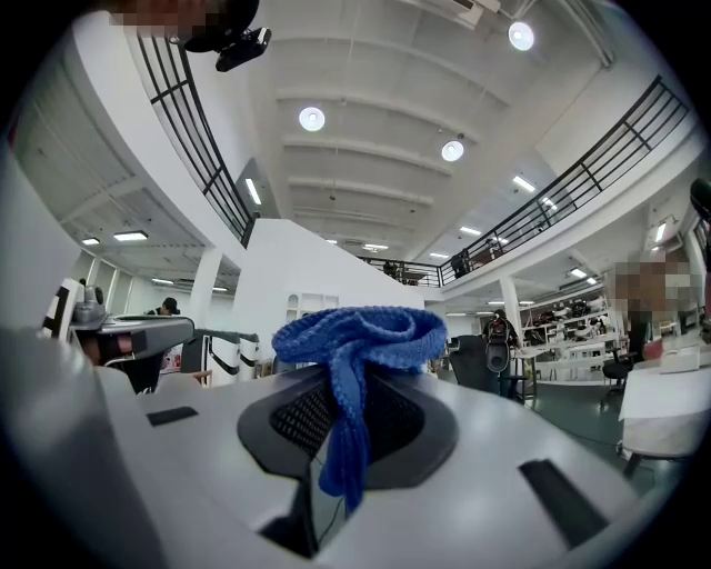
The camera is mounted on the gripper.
Determine whether the spot at pixel (394, 228) is positioned farther from the camera than the spot at pixel (246, 352). Answer in JSON. Answer: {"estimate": true}
The spot at pixel (329, 268) — depth? (in meters) Answer in JSON. Answer: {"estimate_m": 3.22}
How far are the spot at pixel (394, 228) and the spot at pixel (246, 352) from each other? (in meters) Answer in JSON. Answer: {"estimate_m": 6.49}
Tell me the distance from the viewpoint to the spot at pixel (506, 266). (in meters) Answer in JSON. Answer: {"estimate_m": 2.86}
Can you tell how far the spot at pixel (371, 276) is from the camera? (in meters) Answer in JSON. Answer: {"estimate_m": 3.35}
